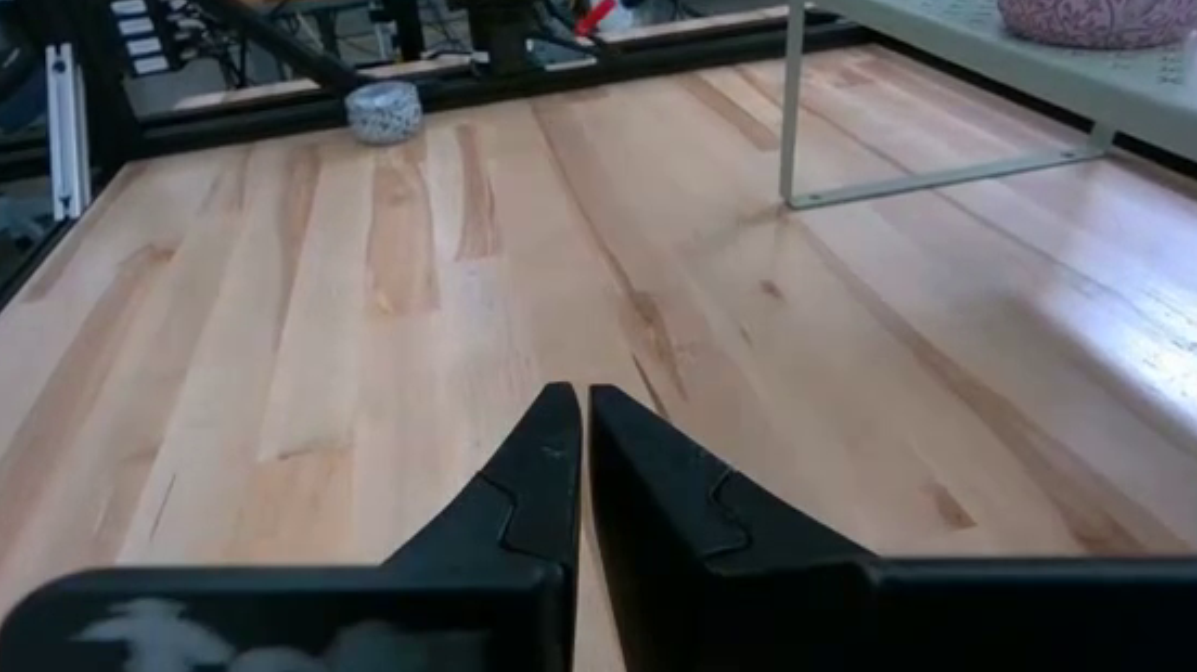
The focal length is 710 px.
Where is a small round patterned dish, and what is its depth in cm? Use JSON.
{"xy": [384, 113], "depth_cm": 58.9}
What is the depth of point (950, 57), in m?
0.264
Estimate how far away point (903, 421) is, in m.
0.283
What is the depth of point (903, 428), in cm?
28.0
